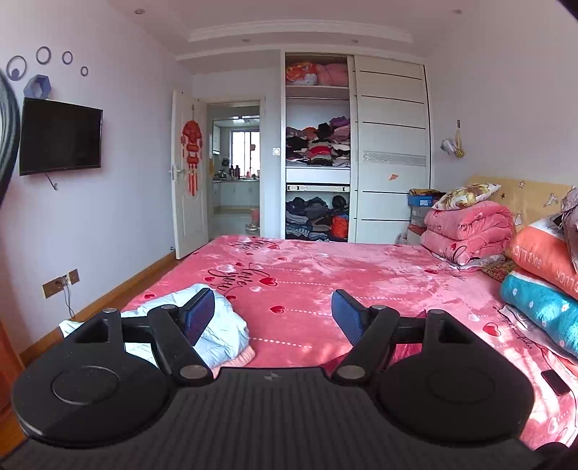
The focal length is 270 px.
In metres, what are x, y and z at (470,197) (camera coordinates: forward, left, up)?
(1.233, -1.128, 0.173)

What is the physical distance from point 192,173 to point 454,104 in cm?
283.6

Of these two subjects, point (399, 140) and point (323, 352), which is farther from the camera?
point (399, 140)

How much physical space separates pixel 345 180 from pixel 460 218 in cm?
151.6

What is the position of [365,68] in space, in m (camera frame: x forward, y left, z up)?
(2.322, -0.942, 1.671)

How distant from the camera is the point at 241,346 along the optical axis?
55.0cm

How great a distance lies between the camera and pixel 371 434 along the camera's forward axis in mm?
39

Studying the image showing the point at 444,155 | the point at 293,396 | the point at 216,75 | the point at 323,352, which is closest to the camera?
the point at 293,396

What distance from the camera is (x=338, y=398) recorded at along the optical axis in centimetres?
5.1

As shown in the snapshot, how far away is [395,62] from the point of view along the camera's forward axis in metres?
2.260

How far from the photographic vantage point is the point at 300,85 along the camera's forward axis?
248.6 centimetres

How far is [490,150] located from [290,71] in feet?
6.745

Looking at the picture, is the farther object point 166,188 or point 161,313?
point 166,188

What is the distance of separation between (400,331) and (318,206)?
2845 millimetres

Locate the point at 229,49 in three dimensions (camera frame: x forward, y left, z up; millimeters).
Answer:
(2324, 477, 1868)

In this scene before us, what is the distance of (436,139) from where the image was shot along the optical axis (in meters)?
2.298

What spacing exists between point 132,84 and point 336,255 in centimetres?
201.7

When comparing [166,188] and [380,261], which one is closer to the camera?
[380,261]

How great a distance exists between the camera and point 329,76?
2450 mm

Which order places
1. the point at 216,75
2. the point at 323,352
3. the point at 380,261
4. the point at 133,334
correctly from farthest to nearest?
1. the point at 216,75
2. the point at 380,261
3. the point at 323,352
4. the point at 133,334

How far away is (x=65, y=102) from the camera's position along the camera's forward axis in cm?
107.9

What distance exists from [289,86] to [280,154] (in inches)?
29.16

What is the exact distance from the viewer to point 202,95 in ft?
9.598
